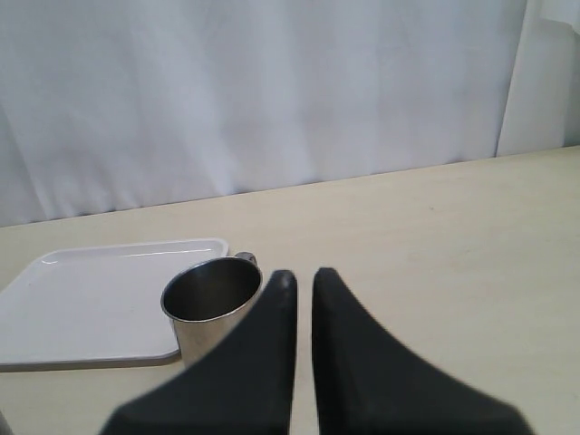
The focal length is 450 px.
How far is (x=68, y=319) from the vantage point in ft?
1.603

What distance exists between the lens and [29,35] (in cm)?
60.7

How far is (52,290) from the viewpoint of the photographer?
1.791 ft

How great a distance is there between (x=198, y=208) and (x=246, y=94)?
19.1cm

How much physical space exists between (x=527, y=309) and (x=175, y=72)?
0.523 meters

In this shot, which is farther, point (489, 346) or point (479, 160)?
point (479, 160)

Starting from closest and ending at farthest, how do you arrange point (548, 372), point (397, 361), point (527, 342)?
1. point (397, 361)
2. point (548, 372)
3. point (527, 342)

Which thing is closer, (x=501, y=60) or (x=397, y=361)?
(x=397, y=361)

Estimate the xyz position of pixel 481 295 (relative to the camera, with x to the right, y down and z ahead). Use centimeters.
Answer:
(18.4, 9.2, 43.2)

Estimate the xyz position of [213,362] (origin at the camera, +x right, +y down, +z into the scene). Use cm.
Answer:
(-1.2, 2.6, 7.1)

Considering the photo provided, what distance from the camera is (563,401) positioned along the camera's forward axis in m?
0.322

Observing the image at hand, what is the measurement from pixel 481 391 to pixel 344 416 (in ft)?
1.082

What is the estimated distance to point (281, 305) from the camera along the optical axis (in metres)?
0.094

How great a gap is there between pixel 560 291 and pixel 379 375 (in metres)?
0.435

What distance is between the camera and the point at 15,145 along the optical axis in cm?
68.3

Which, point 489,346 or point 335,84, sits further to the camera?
point 335,84

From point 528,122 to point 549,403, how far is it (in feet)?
1.629

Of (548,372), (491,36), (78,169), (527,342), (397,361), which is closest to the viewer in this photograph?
(397,361)

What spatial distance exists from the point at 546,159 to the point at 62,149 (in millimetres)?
739

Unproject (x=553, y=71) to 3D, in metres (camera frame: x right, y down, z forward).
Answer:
(0.386, -0.189, 0.659)

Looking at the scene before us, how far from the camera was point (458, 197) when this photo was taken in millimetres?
620

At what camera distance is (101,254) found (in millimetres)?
605

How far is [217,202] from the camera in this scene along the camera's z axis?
711mm
